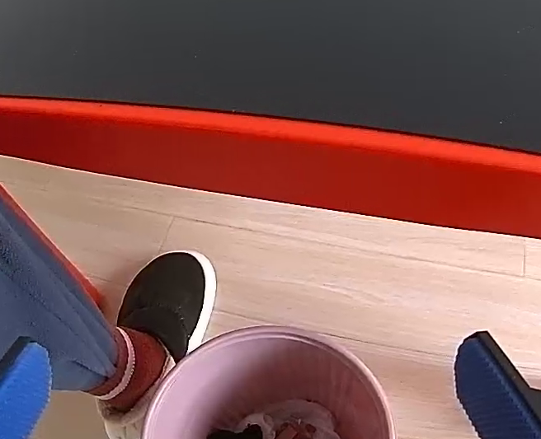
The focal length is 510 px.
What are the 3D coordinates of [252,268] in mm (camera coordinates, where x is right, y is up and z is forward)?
(-25, -68, 713)

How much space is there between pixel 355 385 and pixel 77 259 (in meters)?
0.509

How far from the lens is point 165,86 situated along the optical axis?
0.756 feet

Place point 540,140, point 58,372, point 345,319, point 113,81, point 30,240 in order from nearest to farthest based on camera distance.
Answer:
point 540,140 → point 113,81 → point 30,240 → point 58,372 → point 345,319

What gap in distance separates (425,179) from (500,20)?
4.30 inches

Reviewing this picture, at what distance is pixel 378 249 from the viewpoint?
704mm

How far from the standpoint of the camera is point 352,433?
0.511m

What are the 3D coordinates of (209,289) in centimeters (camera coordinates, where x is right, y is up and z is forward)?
(-8.2, -9.5, 68.1)

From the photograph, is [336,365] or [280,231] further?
[280,231]

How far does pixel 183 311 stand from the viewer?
631 mm

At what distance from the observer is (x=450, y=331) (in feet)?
2.042

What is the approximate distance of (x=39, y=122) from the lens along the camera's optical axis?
24.3cm

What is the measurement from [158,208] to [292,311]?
0.278 meters

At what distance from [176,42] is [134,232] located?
557 millimetres

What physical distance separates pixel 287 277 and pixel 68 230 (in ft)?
1.219

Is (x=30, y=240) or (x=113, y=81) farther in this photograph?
(x=30, y=240)

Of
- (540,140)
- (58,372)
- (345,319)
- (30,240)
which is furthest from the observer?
(345,319)

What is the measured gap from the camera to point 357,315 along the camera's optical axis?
2.147ft

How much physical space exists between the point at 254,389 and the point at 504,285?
0.370 meters

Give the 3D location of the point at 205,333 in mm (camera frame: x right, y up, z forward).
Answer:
(-86, -153, 666)

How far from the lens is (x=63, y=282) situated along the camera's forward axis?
385 millimetres

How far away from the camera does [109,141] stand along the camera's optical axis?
0.238 metres

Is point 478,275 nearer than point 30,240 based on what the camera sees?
No
